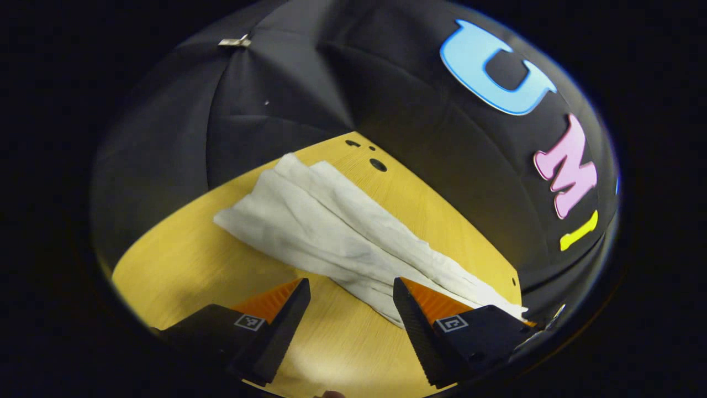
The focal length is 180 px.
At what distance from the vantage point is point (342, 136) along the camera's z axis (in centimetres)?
48.6

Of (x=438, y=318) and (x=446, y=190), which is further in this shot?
(x=446, y=190)

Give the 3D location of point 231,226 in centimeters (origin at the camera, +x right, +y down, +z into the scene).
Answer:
(-12.4, 2.8, 14.9)

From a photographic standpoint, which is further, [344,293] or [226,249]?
[344,293]

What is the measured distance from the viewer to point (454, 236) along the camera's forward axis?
42.3cm

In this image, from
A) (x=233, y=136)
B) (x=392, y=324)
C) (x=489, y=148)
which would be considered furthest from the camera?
(x=233, y=136)

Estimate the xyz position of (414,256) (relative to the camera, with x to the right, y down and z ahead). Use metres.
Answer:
(0.097, 0.097, 0.255)

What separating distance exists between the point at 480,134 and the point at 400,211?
0.323 meters

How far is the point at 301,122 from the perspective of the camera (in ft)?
1.664

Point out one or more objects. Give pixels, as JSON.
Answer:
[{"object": "table", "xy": [182, 260]}]

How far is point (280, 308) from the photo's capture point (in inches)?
3.25

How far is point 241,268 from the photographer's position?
130 mm

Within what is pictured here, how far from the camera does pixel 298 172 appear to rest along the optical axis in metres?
0.243

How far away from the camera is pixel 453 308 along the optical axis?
7.6 cm

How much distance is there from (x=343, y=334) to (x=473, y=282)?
1.082 ft

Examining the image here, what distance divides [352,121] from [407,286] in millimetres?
570

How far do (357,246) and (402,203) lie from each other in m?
0.211

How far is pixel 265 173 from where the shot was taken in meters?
0.212
